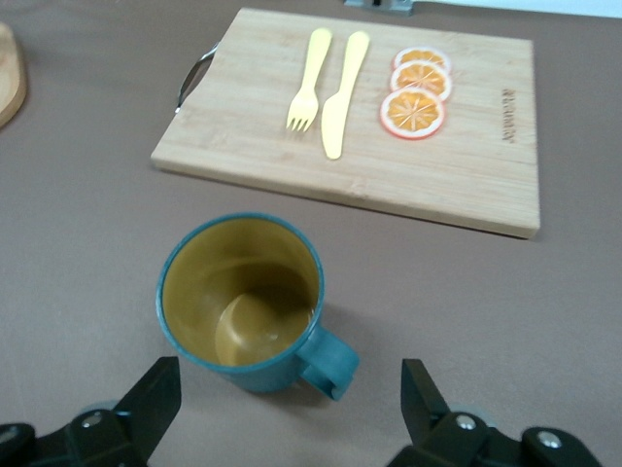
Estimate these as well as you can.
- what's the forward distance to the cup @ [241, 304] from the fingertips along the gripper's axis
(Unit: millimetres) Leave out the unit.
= 111
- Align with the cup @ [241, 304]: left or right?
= left
